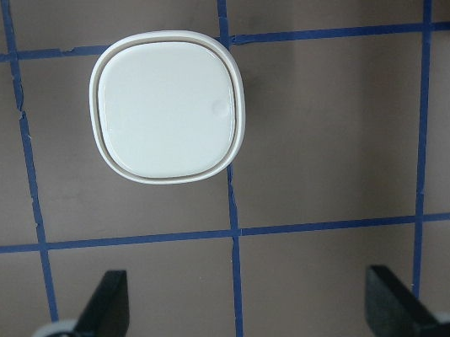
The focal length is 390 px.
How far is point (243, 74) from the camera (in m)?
0.463
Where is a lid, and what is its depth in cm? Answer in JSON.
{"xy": [167, 107], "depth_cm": 33.0}
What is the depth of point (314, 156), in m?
0.485
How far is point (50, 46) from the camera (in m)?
0.450
